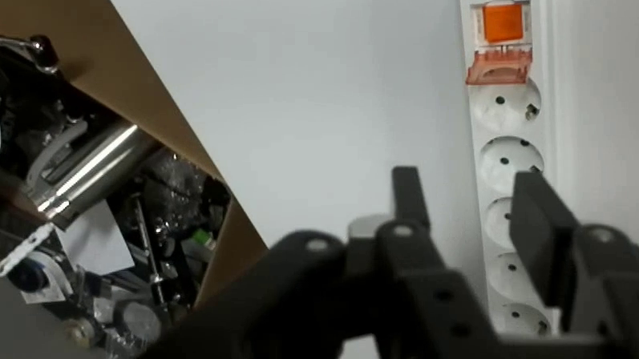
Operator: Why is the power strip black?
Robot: The power strip is actually white.
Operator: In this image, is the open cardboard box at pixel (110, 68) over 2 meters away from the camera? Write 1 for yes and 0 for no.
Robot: 0
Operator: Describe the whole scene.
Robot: A dark gripper reaches in from the bottom of the view over a plain white surface. On the left, an open cardboard box holds a jumble of items, including a shiny metallic cylinder. On the right is a white power strip with round sockets and an orange switch under a raised clear reddish cover.
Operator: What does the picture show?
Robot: A black robot gripper is over a white surface, with a white power strip on one side and a cardboard box full of assorted items on the other.
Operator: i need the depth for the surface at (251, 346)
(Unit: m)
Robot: 0.095 meters
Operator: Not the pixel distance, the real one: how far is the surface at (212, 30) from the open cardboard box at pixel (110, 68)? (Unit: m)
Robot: 0.531 meters
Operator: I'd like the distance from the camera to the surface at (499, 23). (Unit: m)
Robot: 0.332 meters
